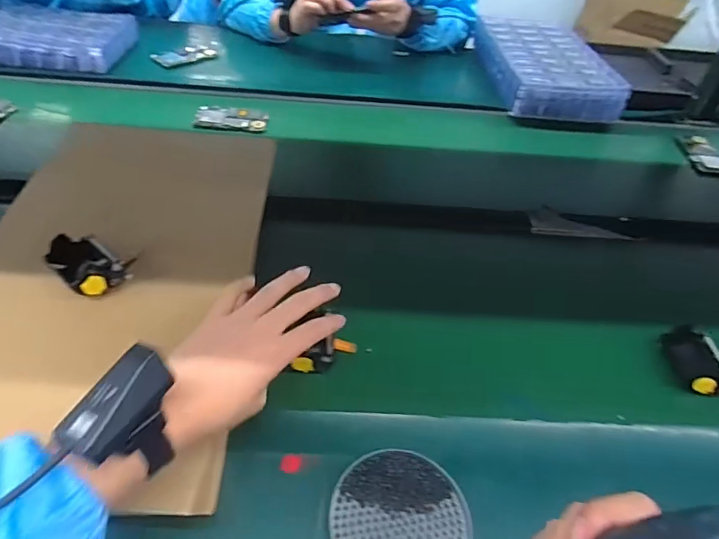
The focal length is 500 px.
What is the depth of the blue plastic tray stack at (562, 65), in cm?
105.3
